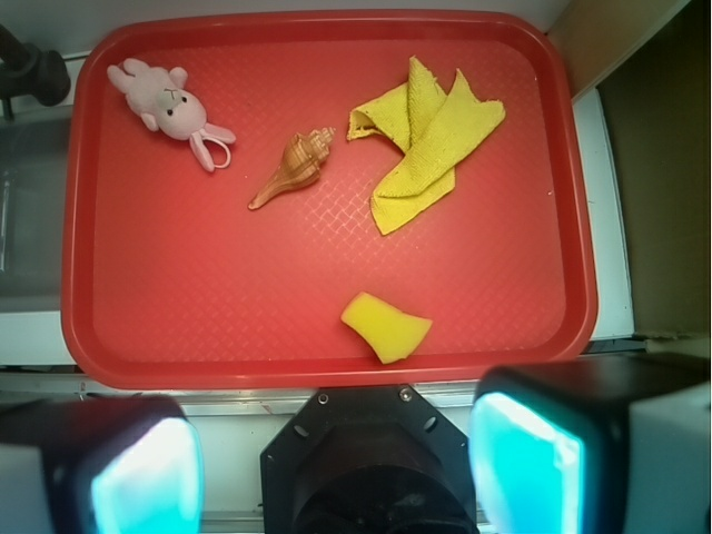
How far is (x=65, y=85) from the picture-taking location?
0.969 ft

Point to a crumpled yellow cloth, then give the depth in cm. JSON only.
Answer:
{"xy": [428, 140], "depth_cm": 26.5}

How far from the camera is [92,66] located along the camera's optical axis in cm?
28.6

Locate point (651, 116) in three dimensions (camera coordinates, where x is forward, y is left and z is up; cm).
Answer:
(25.3, -23.7, 11.8)

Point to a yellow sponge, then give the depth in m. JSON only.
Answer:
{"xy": [384, 325], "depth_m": 0.254}

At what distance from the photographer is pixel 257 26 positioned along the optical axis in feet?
0.950

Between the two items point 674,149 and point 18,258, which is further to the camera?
point 18,258

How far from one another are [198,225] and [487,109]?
0.791 feet

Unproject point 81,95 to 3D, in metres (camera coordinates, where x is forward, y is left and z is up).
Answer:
(0.284, 0.212, 0.147)

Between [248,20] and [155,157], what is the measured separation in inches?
5.35

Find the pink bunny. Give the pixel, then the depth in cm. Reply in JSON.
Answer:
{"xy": [166, 107], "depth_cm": 25.9}

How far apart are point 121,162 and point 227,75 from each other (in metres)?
0.112

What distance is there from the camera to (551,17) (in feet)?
0.944

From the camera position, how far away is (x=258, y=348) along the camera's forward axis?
0.276 metres

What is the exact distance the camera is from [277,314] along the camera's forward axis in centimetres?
27.7

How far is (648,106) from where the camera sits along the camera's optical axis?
25.4cm

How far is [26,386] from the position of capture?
27.8 centimetres

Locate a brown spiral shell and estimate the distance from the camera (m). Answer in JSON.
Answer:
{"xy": [294, 168], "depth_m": 0.263}

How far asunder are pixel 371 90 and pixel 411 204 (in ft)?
0.327
